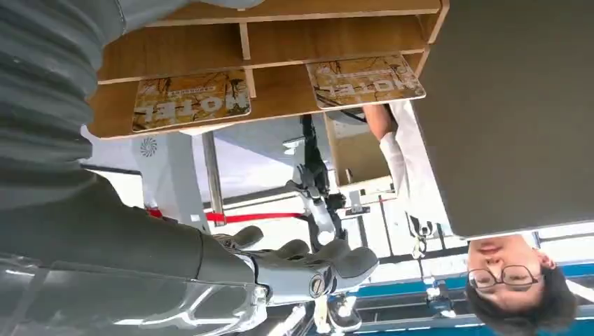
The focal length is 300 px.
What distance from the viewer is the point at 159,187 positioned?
133.7 centimetres

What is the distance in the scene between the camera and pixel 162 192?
1.327 meters

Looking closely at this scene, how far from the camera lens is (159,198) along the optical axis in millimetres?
1332
